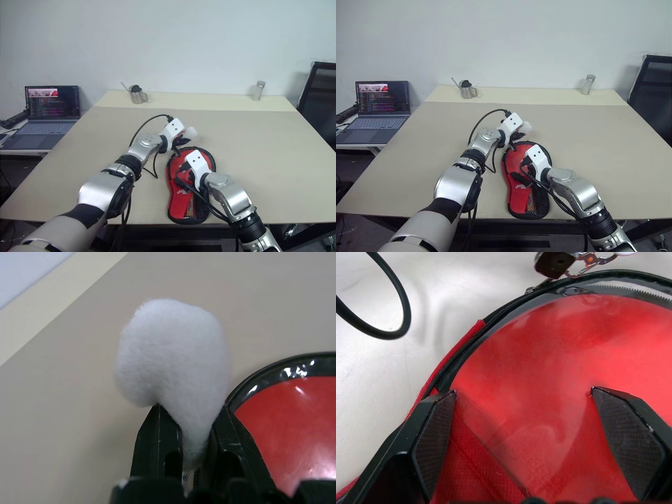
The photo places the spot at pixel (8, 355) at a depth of 12 in.
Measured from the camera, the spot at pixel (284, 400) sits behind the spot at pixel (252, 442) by 3 in.
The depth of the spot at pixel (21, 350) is 13 in.
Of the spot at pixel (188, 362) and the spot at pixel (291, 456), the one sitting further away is the spot at pixel (291, 456).
